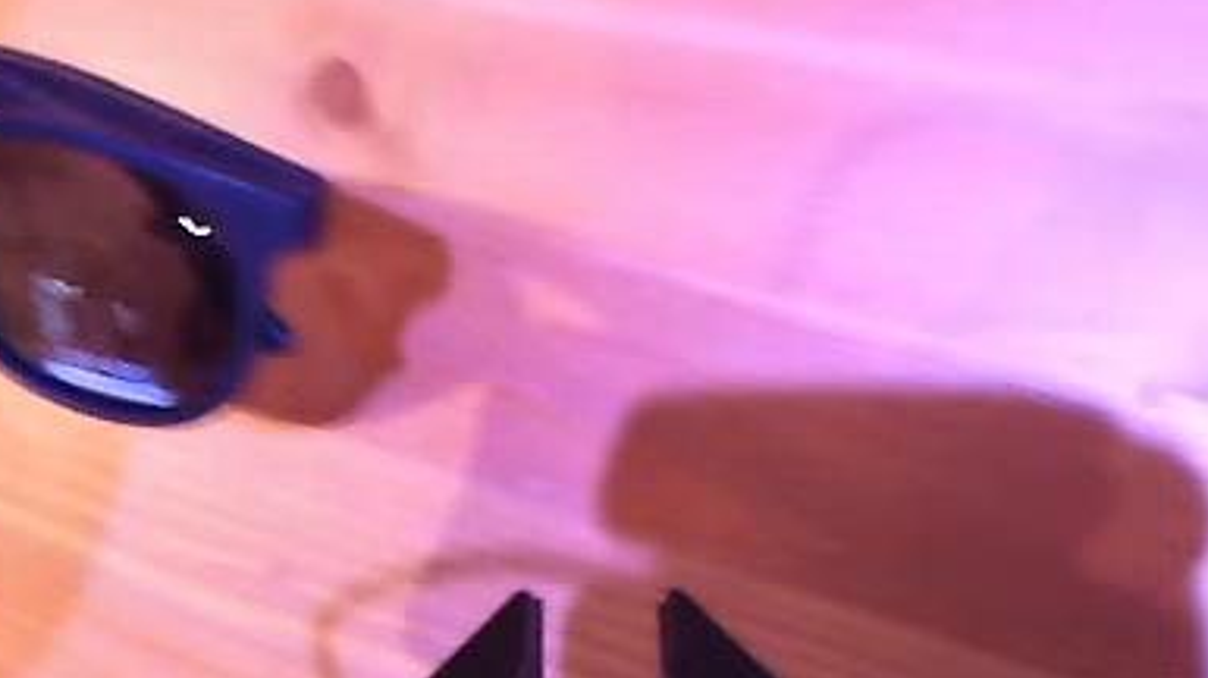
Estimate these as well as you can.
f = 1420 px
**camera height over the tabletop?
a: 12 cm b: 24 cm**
b: 24 cm

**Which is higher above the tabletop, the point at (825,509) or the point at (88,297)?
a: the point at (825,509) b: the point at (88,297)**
b: the point at (88,297)

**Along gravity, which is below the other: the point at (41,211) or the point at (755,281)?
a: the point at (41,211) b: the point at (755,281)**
b: the point at (755,281)

